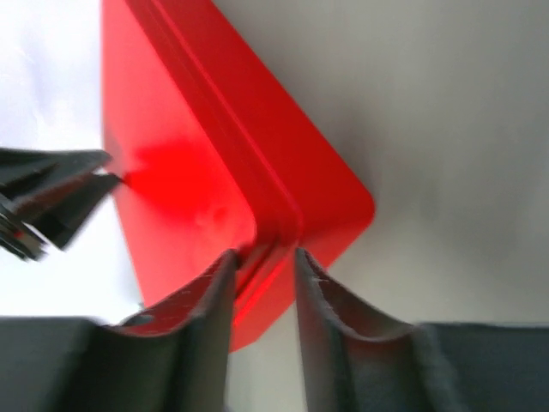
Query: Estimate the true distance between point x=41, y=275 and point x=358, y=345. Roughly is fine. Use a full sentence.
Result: In the real scene, point x=41, y=275 and point x=358, y=345 are separated by 58cm, point to point.
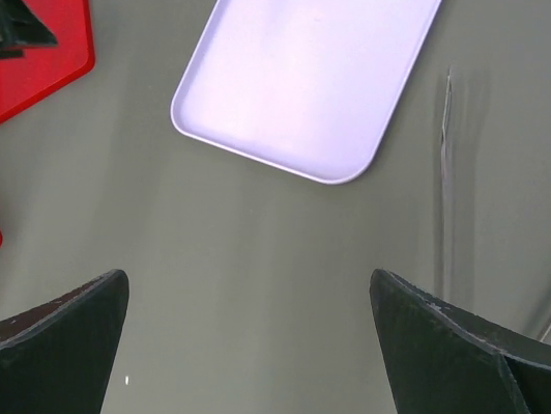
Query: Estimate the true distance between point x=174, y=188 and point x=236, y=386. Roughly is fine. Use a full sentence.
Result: In the real scene, point x=174, y=188 and point x=236, y=386 are separated by 20cm, point to point.
